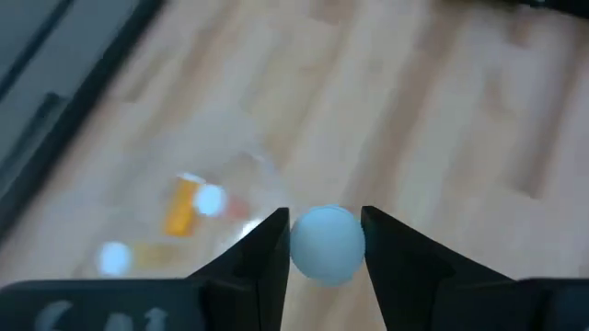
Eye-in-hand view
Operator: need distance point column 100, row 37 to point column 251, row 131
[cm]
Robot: 23.2
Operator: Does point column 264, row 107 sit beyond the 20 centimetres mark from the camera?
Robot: yes
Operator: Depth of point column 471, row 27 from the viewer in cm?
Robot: 33.4
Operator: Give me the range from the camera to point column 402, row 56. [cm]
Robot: 33.4
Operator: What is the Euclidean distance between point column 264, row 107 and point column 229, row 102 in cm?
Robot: 4.2
